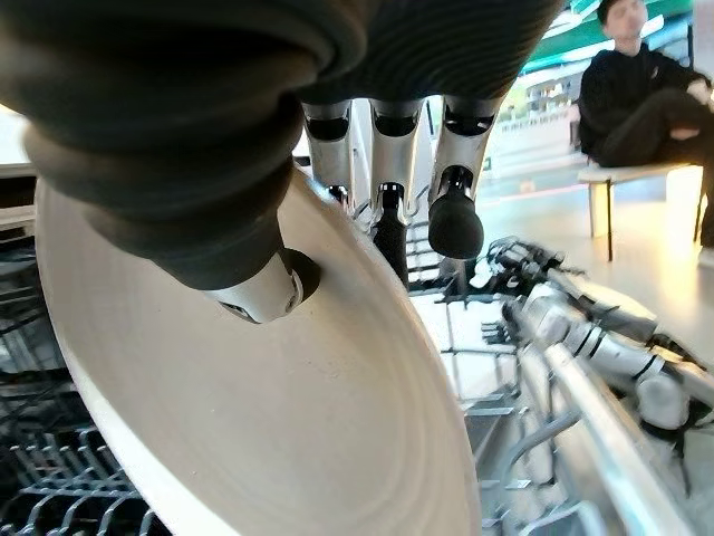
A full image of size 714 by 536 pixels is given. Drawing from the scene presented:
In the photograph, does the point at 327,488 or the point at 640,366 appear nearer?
the point at 327,488

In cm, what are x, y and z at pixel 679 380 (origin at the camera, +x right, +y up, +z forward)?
(50.4, -14.1, 51.9)

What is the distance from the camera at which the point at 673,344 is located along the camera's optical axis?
23.41 inches

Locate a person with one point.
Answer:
[640, 84]

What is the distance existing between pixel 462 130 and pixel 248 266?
0.091 m

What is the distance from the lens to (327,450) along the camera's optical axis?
0.148m

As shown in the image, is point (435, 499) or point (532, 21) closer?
point (532, 21)

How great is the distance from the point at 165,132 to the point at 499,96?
0.081 m

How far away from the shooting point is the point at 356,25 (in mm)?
54

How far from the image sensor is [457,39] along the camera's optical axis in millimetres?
68

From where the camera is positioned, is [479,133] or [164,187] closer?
[164,187]

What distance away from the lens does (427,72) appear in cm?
7.6

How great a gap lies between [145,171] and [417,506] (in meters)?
0.123

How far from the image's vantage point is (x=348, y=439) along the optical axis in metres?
0.139

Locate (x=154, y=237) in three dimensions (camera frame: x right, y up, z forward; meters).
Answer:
(-0.032, 0.008, 0.062)

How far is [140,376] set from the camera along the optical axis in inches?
7.22

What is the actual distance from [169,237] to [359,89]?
5.4 centimetres

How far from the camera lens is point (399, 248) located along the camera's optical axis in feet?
0.489
